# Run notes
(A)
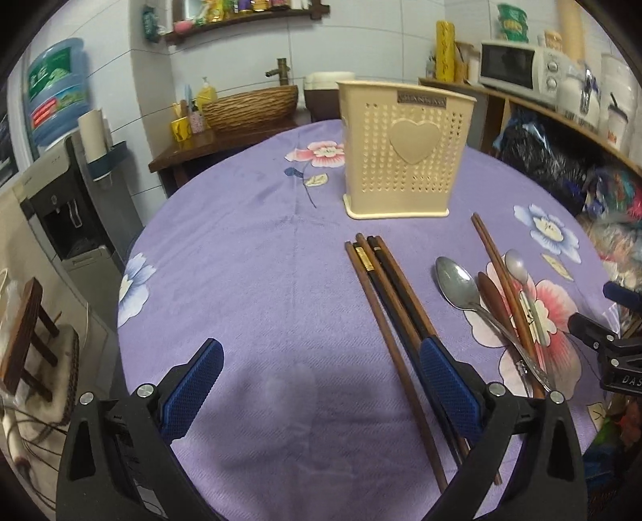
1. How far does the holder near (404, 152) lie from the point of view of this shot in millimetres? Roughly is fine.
About 221 millimetres.
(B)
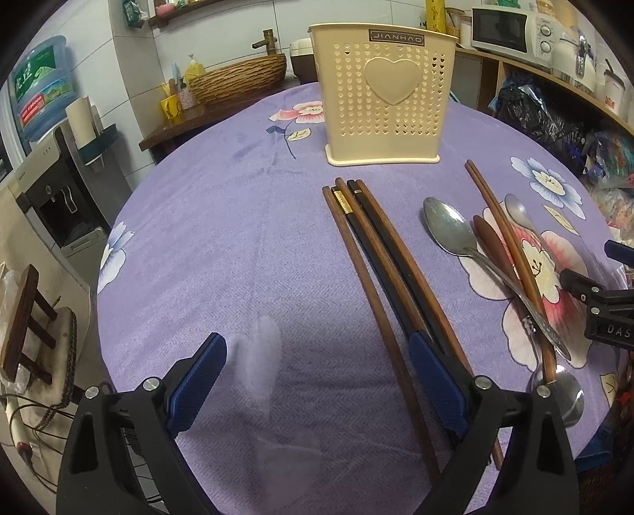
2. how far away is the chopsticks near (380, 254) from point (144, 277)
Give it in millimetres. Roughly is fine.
About 196 millimetres.
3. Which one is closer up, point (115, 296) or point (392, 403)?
Point (392, 403).
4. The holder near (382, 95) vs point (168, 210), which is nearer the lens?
The holder near (382, 95).
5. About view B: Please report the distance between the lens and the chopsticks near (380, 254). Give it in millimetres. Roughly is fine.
About 159 millimetres.
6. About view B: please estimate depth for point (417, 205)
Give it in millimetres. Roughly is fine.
About 195 millimetres.
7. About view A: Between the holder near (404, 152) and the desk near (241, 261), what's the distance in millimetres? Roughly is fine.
About 199 millimetres.
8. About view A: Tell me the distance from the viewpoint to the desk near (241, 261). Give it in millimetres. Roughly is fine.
About 238 millimetres.
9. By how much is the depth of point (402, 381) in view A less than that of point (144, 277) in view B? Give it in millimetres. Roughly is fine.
27 millimetres.
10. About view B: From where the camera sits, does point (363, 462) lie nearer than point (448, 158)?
Yes.
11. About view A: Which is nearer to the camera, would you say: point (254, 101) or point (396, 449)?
Point (396, 449).
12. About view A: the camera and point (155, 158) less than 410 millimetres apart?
No.
